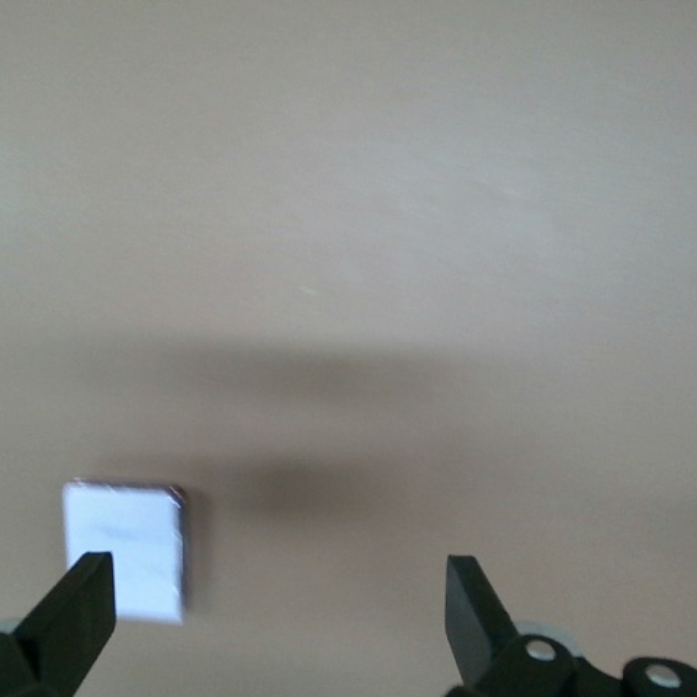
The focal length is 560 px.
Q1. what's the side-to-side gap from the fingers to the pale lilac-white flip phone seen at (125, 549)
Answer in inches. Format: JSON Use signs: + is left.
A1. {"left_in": 4.4}

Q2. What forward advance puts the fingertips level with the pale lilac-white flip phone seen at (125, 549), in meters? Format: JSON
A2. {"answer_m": 0.187}

